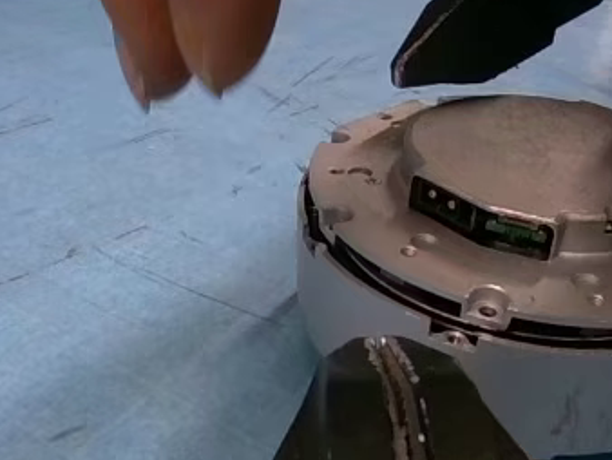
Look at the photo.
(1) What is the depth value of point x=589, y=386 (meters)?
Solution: 0.114
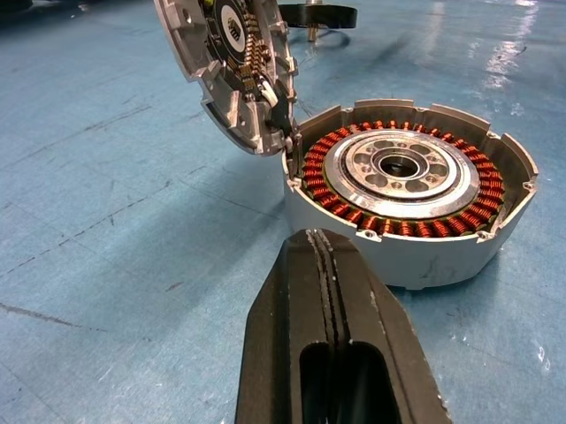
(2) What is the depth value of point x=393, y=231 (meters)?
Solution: 0.120
